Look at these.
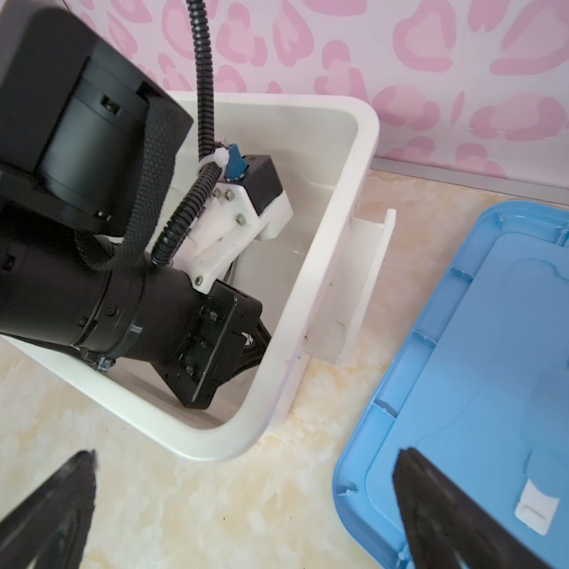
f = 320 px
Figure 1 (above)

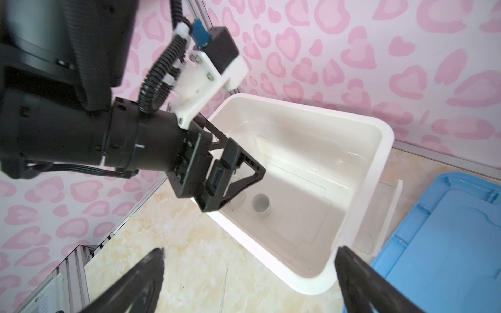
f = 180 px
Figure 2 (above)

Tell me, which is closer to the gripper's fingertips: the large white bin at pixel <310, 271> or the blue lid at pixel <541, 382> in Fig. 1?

The large white bin.

